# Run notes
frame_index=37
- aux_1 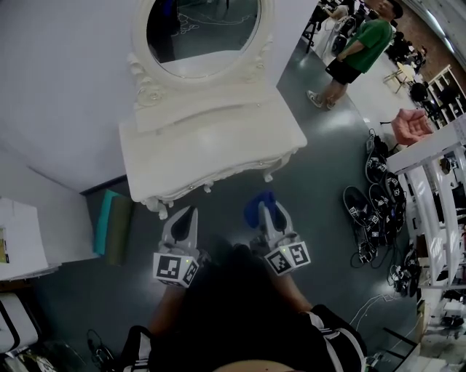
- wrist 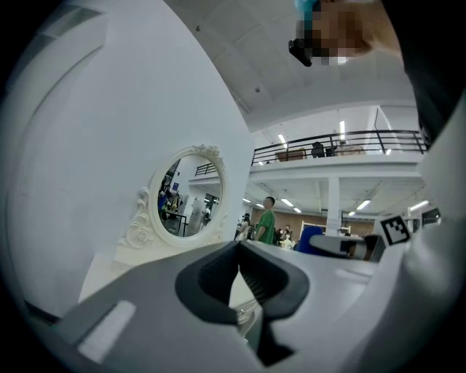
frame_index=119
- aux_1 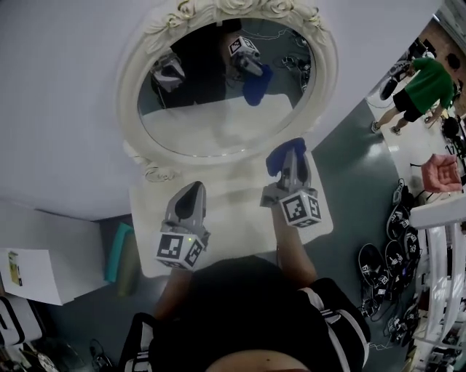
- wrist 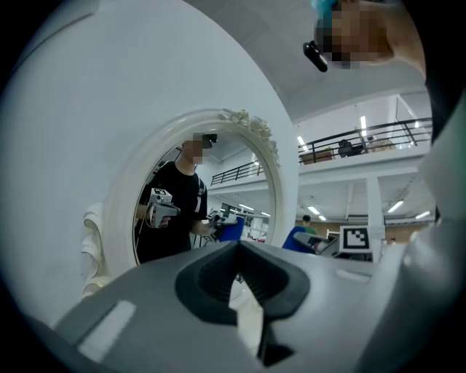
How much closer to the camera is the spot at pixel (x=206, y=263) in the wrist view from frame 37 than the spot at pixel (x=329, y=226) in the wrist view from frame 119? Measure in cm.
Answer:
451.3 cm
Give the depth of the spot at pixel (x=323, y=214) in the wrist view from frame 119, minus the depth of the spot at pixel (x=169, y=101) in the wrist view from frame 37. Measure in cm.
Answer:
402.2 cm
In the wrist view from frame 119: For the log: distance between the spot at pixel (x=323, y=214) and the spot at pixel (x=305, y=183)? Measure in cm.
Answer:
367.4 cm
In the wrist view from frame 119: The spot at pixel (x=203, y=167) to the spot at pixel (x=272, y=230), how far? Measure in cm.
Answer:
583.6 cm
